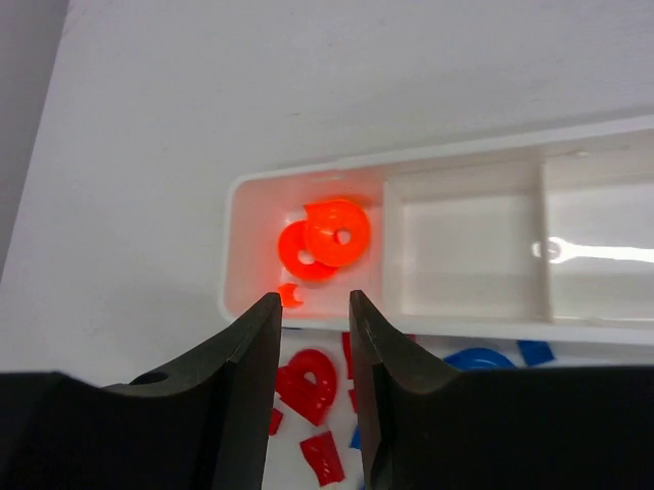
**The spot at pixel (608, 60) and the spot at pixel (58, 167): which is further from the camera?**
spot at pixel (58, 167)

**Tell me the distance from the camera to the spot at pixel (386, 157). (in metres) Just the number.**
0.228

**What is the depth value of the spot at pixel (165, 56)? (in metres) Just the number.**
0.431

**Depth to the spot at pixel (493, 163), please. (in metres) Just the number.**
0.217

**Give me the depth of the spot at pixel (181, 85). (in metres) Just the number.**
0.411

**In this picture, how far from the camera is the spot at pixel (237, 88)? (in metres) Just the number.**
0.374

